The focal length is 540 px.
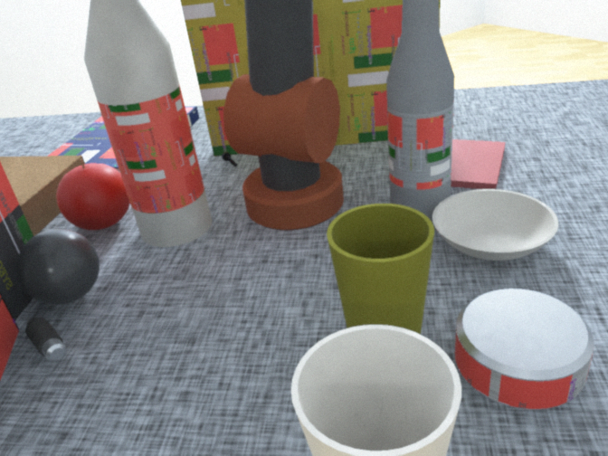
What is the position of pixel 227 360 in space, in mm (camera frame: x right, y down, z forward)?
(-57, 99, 409)

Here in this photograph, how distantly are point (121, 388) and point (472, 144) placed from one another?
478 mm

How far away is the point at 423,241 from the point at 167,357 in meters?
0.21

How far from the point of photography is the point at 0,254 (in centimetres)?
46.2

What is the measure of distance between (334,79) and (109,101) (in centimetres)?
29.3

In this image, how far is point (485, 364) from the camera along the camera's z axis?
1.108ft

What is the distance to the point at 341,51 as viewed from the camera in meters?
0.65

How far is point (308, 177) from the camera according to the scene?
549 mm

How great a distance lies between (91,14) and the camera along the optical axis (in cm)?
45.3

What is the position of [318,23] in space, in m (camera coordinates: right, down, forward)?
(0.018, -0.239, 0.634)

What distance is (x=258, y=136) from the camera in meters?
0.52

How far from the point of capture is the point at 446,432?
23.4 centimetres

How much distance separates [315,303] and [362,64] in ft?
1.11

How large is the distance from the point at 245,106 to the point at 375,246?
0.21 m

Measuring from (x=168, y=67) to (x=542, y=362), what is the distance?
37.8 cm

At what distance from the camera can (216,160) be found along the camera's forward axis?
2.357 ft

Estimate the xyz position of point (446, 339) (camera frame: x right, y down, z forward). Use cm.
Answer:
(10.6, 8.3, 40.2)

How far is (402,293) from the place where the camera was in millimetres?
328
